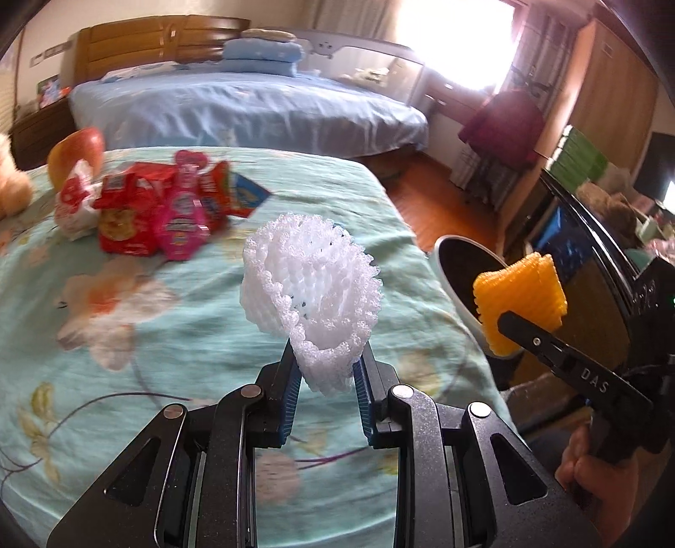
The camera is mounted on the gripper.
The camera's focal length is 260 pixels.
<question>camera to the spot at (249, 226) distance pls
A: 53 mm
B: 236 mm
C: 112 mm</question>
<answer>B</answer>
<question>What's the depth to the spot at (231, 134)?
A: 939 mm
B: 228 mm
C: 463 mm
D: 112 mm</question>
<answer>C</answer>
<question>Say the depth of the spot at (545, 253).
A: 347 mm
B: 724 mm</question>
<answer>B</answer>
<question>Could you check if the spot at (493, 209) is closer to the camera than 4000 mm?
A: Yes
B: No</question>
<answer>A</answer>
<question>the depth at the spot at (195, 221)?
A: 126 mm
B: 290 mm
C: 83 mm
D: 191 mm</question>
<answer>D</answer>
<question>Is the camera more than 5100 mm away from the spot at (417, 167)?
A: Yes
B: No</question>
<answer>B</answer>
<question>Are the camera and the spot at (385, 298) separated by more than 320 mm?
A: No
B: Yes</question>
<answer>A</answer>
